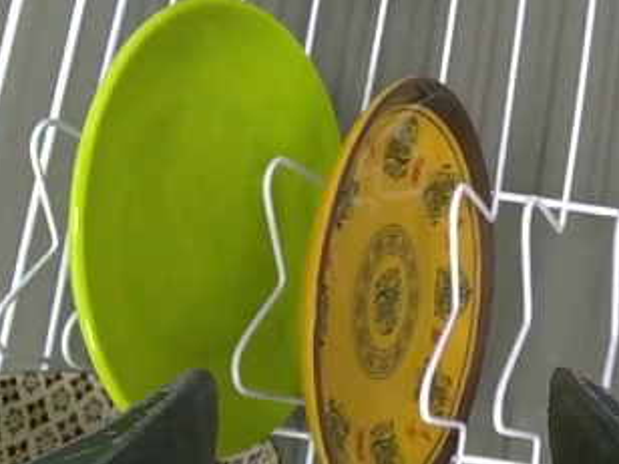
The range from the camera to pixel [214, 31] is 252 millimeters.
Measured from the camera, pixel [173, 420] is 119 millimeters away.
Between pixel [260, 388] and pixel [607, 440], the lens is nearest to pixel [607, 440].
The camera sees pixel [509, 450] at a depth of 325 millimeters.
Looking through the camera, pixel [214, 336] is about 257 millimeters away.
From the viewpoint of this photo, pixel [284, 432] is 334 millimeters away.
